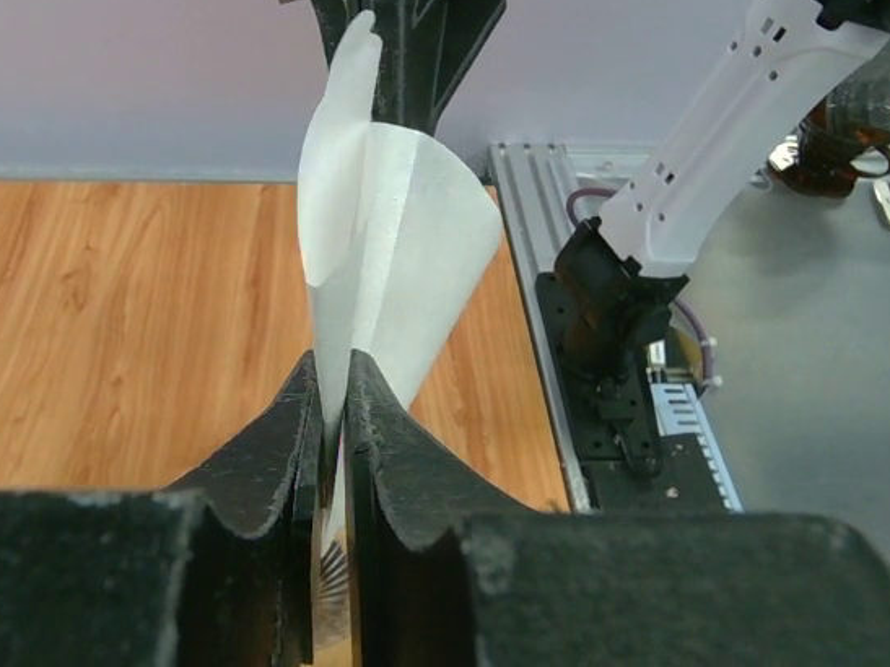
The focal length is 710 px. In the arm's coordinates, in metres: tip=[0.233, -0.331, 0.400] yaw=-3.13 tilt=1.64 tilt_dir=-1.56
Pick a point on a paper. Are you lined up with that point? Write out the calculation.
Paper: pixel (397, 218)
Spot straight below the gripper: (334, 365)
Error right in the image: about 0.014 m
Error up in the image: about 0.028 m
Image right, in the arm's axes = (cos(yaw), sin(yaw)) = (cos(-3.13), sin(-3.13)) = (-1.000, -0.012)
Image up, in the arm's axes = (-sin(yaw), cos(yaw)) = (0.012, -1.000)
Move = error right * image right + error up * image up = 0.014 * (-1.000, -0.012) + 0.028 * (0.012, -1.000) = (-0.014, -0.028) m
Target = tip + move = (0.233, -0.331) + (-0.014, -0.028) = (0.219, -0.359) m
Distance to move = sqrt((-0.014)^2 + (-0.028)^2) = 0.031 m
Lined up (within 0.02 m)? 0.031 >= 0.02, so no
